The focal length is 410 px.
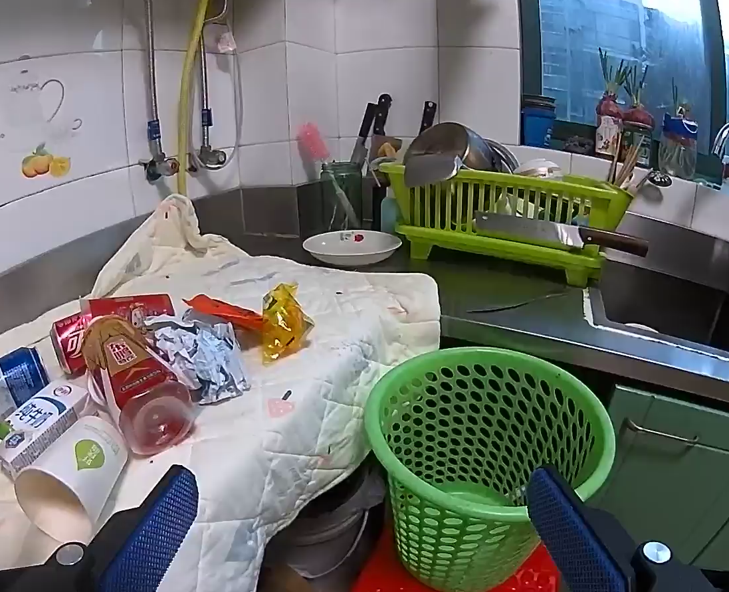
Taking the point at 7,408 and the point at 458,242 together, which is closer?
the point at 7,408

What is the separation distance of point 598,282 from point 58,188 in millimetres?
979

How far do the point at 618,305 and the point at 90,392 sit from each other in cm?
99.8

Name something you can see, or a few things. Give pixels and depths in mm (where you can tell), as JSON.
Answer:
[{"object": "cleaver", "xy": [553, 234], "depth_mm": 620}, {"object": "green dish rack", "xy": [507, 214], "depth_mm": 643}, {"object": "sink", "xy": [686, 314], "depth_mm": 752}, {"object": "carton", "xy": [42, 420], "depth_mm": 254}, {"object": "white bowl", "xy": [354, 248]}, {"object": "empty green basket", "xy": [487, 434], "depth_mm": 540}]

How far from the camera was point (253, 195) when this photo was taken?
0.95 m

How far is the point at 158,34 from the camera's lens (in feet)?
2.10

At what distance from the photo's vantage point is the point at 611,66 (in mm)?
752

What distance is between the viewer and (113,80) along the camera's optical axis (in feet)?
1.95

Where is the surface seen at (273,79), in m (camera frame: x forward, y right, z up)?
(0.835, -0.203, 0.506)

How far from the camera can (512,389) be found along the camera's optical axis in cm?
50.6

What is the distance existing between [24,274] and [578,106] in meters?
1.21

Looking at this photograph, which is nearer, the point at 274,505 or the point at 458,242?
the point at 274,505

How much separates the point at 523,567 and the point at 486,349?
1.026 ft

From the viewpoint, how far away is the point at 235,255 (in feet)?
2.56

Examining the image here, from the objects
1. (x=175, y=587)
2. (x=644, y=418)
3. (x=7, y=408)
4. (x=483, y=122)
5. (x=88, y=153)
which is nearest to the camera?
(x=175, y=587)

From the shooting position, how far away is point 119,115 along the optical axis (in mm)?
632

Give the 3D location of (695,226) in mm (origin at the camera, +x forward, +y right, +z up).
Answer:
(732, 782, 199)

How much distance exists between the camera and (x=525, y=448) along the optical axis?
507 mm
